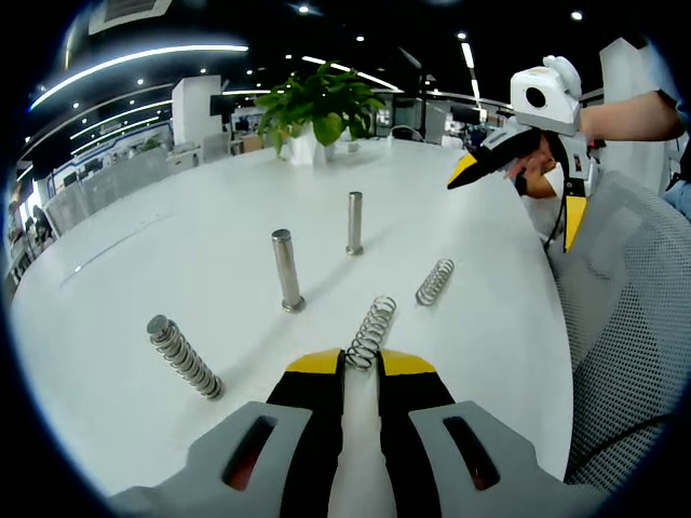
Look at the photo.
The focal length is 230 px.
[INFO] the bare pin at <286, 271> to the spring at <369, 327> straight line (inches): 2.5
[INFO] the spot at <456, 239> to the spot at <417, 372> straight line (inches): 8.1
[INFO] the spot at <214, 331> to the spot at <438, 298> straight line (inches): 6.6
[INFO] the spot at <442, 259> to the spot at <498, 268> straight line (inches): 2.5
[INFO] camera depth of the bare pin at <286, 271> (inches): 5.3
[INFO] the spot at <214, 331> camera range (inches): 5.1
